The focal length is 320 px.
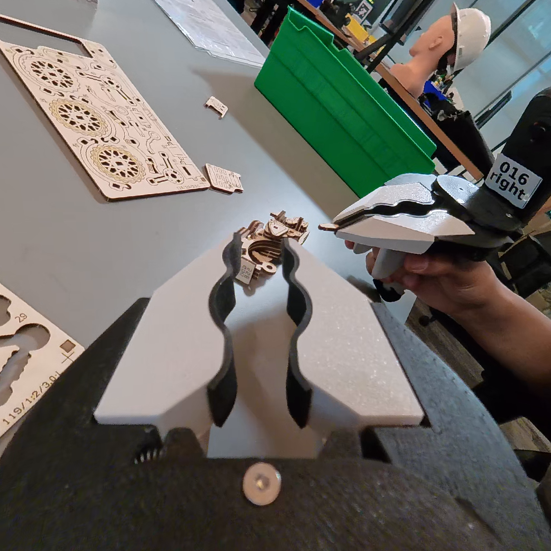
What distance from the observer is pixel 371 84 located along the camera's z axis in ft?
1.829

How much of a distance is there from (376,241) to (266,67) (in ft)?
1.217

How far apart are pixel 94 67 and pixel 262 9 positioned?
315.7 centimetres

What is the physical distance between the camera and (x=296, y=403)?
7.8cm

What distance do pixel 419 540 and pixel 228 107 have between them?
0.406 meters

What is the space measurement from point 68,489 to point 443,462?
65 millimetres

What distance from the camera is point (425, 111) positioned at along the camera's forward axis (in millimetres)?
1564

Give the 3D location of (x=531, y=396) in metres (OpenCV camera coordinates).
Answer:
(0.260, 0.122, 0.332)

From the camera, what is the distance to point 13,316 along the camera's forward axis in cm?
12.2

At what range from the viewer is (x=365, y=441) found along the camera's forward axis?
0.064m

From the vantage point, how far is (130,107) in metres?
0.245

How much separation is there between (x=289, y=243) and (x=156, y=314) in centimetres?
5.9

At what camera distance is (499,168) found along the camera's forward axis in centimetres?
25.7

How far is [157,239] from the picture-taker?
19.3 centimetres

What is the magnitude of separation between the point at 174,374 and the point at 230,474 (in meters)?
0.027

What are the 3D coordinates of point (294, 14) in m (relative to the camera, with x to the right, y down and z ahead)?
(0.025, -0.356, 0.421)

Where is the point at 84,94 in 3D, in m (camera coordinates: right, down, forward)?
(-0.137, -0.131, 0.219)

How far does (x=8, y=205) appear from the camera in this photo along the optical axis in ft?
0.483
